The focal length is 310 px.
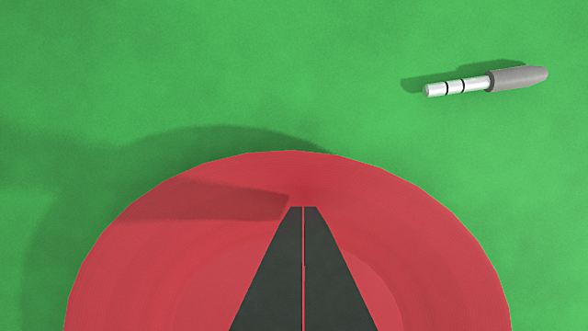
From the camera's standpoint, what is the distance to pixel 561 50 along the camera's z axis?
14.9 centimetres

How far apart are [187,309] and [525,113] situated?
0.671ft

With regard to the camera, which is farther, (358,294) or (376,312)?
(376,312)

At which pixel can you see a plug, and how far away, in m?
[490,81], 0.145 m

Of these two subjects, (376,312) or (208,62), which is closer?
(208,62)

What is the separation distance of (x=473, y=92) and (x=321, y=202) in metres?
0.09

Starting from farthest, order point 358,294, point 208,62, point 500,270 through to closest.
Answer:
point 500,270, point 208,62, point 358,294

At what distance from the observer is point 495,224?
167mm

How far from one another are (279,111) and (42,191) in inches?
5.19

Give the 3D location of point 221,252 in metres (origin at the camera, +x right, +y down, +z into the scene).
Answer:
(-0.038, 0.046, 0.166)

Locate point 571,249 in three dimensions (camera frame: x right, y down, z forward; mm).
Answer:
(151, 46, 170)

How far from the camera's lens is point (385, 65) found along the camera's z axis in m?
0.15

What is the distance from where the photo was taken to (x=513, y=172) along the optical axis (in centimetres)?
16.2

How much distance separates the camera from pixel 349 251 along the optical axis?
0.17m

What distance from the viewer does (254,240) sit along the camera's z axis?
16.5cm

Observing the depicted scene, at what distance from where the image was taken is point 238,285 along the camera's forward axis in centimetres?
17.1

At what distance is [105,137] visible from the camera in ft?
0.52

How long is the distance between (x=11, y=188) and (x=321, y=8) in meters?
0.18
